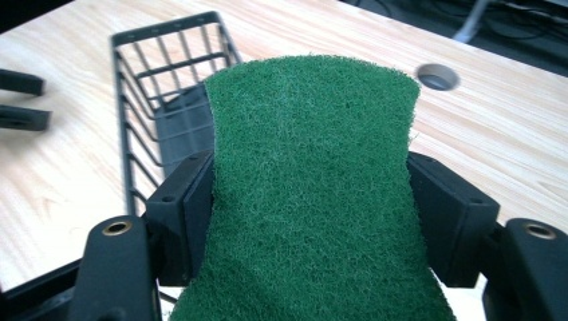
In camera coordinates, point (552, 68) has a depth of 129 cm.
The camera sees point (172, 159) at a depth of 28 cm.
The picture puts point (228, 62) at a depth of 28 cm.
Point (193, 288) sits 8 cm from the camera.
